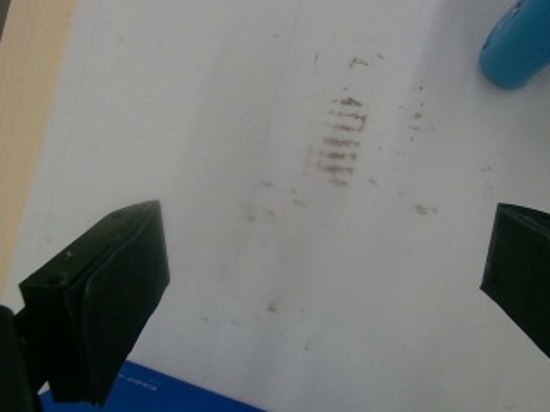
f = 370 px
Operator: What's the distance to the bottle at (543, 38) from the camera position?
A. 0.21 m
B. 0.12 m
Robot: A
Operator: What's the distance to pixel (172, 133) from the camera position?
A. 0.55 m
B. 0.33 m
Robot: B
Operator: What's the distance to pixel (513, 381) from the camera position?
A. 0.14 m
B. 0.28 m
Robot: B
